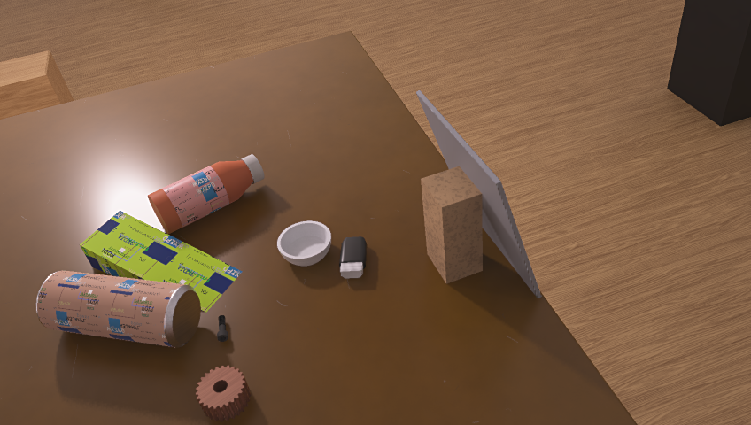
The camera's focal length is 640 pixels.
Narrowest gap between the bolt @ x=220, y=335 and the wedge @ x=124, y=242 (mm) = 19
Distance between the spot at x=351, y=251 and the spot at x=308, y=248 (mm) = 47
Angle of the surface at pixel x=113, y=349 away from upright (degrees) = 90
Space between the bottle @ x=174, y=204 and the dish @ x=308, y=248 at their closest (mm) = 84
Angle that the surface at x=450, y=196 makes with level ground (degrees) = 0
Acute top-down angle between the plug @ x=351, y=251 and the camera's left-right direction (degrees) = 88
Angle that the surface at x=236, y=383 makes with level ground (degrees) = 0
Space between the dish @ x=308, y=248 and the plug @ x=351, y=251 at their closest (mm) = 10
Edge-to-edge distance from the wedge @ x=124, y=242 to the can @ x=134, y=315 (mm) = 11
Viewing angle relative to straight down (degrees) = 49
